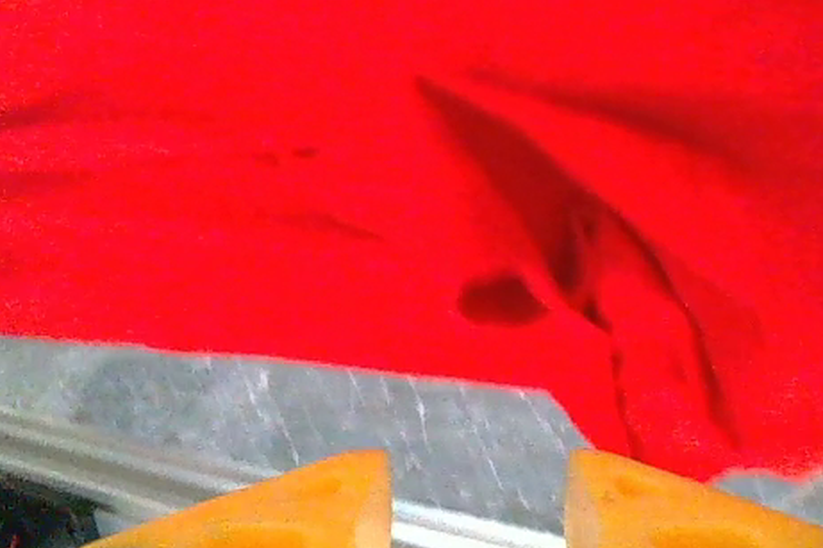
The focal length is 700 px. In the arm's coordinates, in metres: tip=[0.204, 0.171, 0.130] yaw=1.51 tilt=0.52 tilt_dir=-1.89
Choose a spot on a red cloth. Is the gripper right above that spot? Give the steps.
Red cloth: pixel (622, 104)
Spot straight below the gripper: (668, 247)
Offset right in the image ≈ -0.018 m
Offset up in the image ≈ 0.033 m
Image right, in the arm's axes = (cos(yaw), sin(yaw)) = (cos(1.51), sin(1.51)) = (0.061, 0.998)
Image up, in the arm's axes = (-sin(yaw), cos(yaw)) = (-0.998, 0.061)
Move = offset right × image right + offset up × image up = -0.018 × (0.061, 0.998) + 0.033 × (-0.998, 0.061) = (-0.034, -0.016) m
Goal = tip + move = (0.204, 0.171) + (-0.034, -0.016) = (0.170, 0.155) m
Distance to move = √((-0.034)² + (-0.016)²) = 0.038 m
Lined up (within 0.02 m)? 0.038 ≥ 0.02, so no
